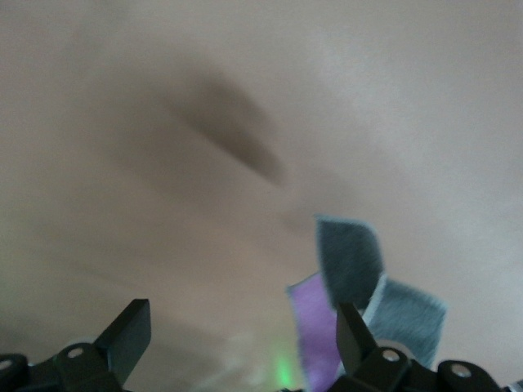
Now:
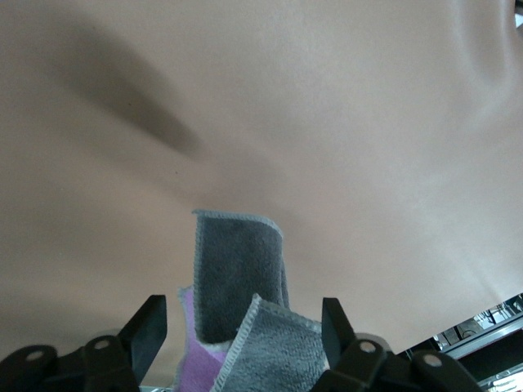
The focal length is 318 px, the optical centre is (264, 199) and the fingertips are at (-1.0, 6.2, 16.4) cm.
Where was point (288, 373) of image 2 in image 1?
[411, 338]
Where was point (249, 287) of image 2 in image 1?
[363, 276]
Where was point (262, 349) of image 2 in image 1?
[390, 316]
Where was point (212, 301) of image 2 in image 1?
[336, 285]
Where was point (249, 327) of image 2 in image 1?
[379, 298]
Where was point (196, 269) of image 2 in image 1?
[322, 262]
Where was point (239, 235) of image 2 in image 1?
[349, 236]
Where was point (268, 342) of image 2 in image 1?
[394, 311]
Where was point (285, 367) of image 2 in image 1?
[409, 333]
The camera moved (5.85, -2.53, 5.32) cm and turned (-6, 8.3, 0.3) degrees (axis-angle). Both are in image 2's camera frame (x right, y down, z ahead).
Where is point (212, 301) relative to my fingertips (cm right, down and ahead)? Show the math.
Same point in image 1: (336, 285)
Lens distortion: small
Without the rotation = (336, 285) rotated by (6, -8.3, -0.3) degrees = (288, 248)
Parallax in x = 288 - 212 = 76 px
Pixels from centre = 288 - 264 = 24 px
Depth = (focal length * move right - pixels from centre * move ahead) / parallax = (318 * 5.85 - 24 * 5.32) / 76 = (1860.3 - 127.68) / 76 = 1732.62 / 76 = 22.8 cm
Right of the camera = (x - centre x) * depth / focal length = (212 - 264) * 22.8 / 318 = -3.7 cm
Down from the camera = (y - centre y) * depth / focal length = (301 - 199) * 22.8 / 318 = 7.3 cm
Offset = (right, down, depth) - fingertips = (-3.7, 7.3, 22.8) - (-1.0, 6.2, 16.4) = (-2.7, 1.1, 6.4) cm
Between the fingers? no
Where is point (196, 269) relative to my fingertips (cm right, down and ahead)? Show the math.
Same point in image 1: (322, 262)
Lens distortion: small
Without the rotation = (322, 262) rotated by (6, -8.3, -0.3) degrees = (275, 227)
Parallax in x = 275 - 196 = 79 px
Pixels from centre = 275 - 264 = 11 px
Depth = (focal length * move right - pixels from centre * move ahead) / parallax = (318 * 5.85 - 11 * 5.32) / 79 = (1860.3 - 58.52) / 79 = 1801.78 / 79 = 22.8 cm
Right of the camera = (x - centre x) * depth / focal length = (196 - 264) * 22.8 / 318 = -4.9 cm
Down from the camera = (y - centre y) * depth / focal length = (269 - 199) * 22.8 / 318 = 5.0 cm
Offset = (right, down, depth) - fingertips = (-4.9, 5.0, 22.8) - (-1.0, 6.2, 16.4) = (-3.9, -1.2, 6.4) cm
Between the fingers? no
